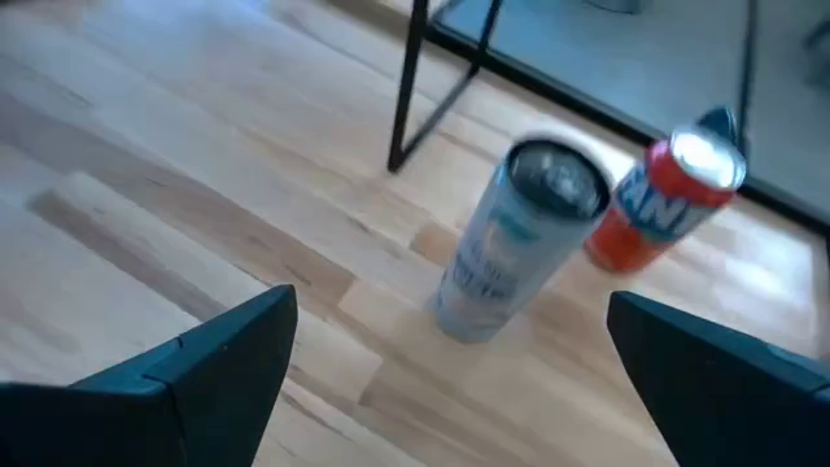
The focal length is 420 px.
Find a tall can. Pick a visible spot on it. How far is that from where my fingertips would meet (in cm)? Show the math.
Where the fingertips would meet: pixel (462, 306), depth: about 10.9 cm
Tall can: pixel (546, 199), depth: about 19.3 cm
Forward = object depth - fingertip depth = 19.3 - 10.9 = 8.4 cm
Right of the fingertips: about 4.7 cm
Down from the fingertips: about -3.5 cm
Total distance = sqrt(forward^2 + right^2 + down^2) = sqrt(8.4^2 + 4.7^2 + (-3.5)^2) = 10.2 cm
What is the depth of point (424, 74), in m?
0.480
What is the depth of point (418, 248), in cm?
35.0
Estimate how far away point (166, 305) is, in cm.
28.5
